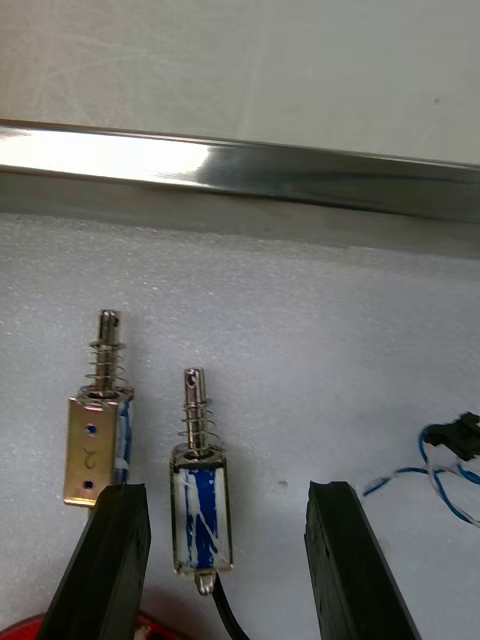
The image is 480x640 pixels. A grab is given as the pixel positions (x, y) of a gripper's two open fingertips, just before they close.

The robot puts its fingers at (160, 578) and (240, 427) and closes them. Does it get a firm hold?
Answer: Yes

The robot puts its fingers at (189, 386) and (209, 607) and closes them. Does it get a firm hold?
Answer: No

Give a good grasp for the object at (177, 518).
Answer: [[141, 520], [271, 486]]

